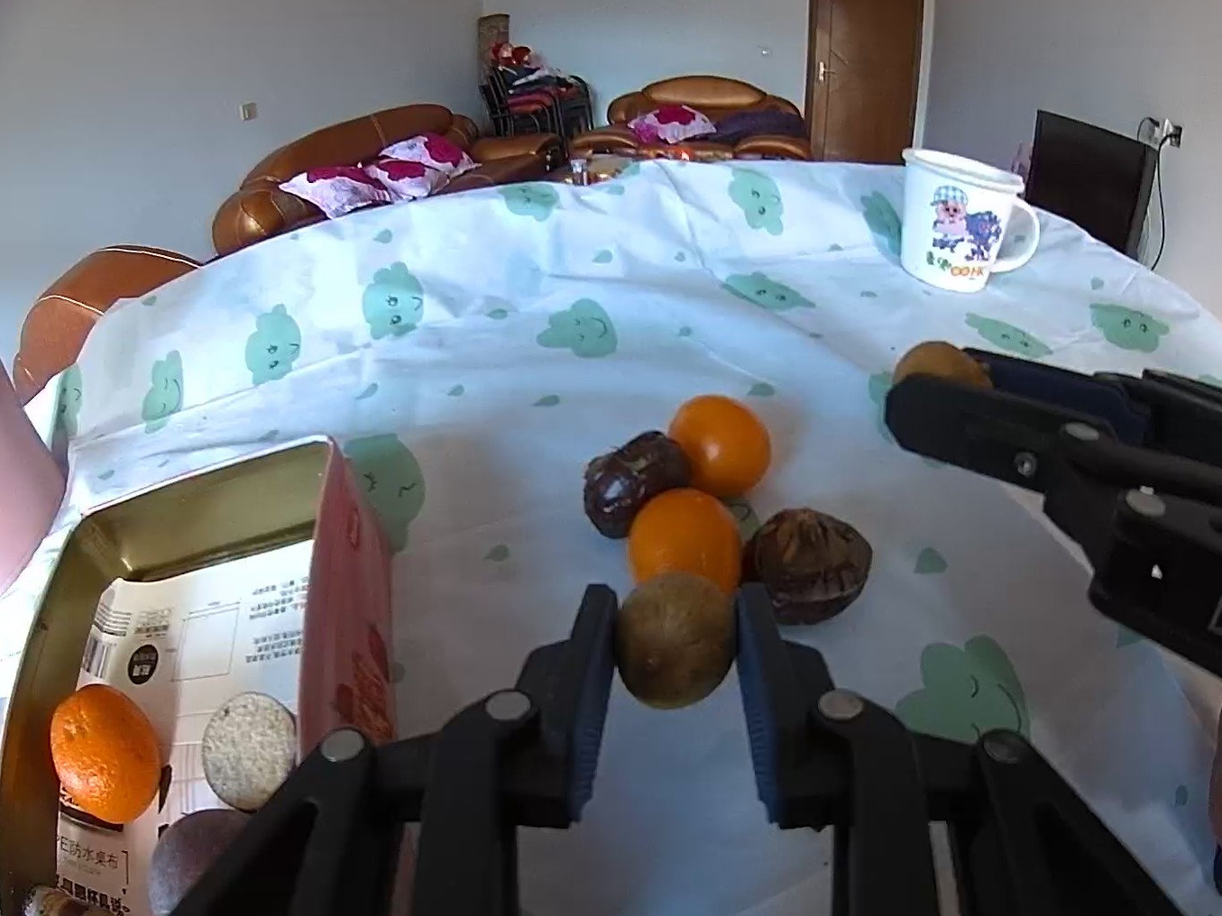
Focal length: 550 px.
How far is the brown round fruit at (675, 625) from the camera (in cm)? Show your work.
True span: about 2.8 cm
Endpoints: (675, 572), (675, 708)
Span in pixels = 708 - 572 = 136 px
Distance = focal length * true span / span in pixels = 550 * 2.8 / 136 = 11.3 cm
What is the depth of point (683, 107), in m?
3.074
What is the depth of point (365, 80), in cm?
233.2
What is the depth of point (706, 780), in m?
0.125
